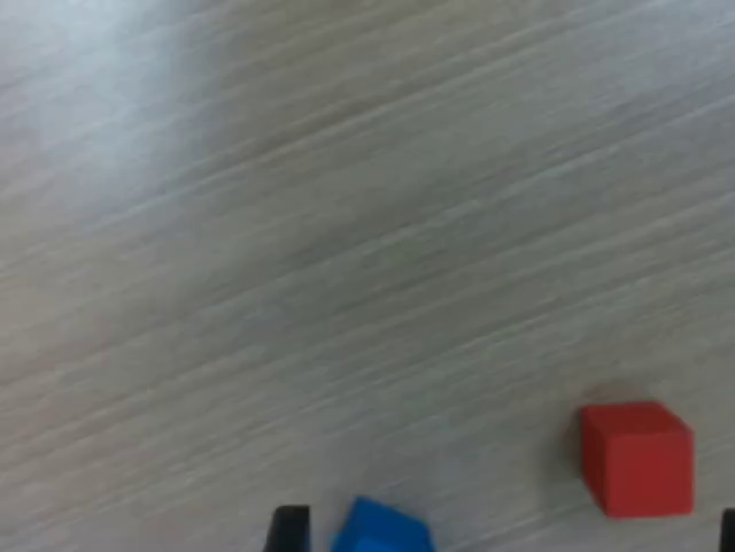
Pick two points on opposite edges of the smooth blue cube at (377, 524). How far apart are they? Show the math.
True size: about 2.6 cm
Edges: (345, 524), (425, 524)
Size in pixels = 425 - 345 = 80 px
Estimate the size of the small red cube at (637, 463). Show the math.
True size: about 3.5 cm
Edges: (637, 403), (637, 516)
Size in pixels = 516 - 403 = 113 px
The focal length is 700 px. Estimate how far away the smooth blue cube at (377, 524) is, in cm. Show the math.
Depth = focal length * true size / size in pixels = 700 * 2.6 / 80 = 22.8 cm
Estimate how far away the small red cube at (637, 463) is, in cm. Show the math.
Depth = focal length * true size / size in pixels = 700 * 3.5 / 113 = 21.7 cm
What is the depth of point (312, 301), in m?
0.22
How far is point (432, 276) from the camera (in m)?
0.22
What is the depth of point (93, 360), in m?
0.22
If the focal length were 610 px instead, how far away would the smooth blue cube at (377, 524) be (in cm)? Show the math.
Depth = focal length * true size / size in pixels = 610 * 2.6 / 80 = 19.8 cm
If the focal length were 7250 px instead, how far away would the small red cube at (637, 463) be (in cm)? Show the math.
Depth = focal length * true size / size in pixels = 7250 * 3.5 / 113 = 224.6 cm
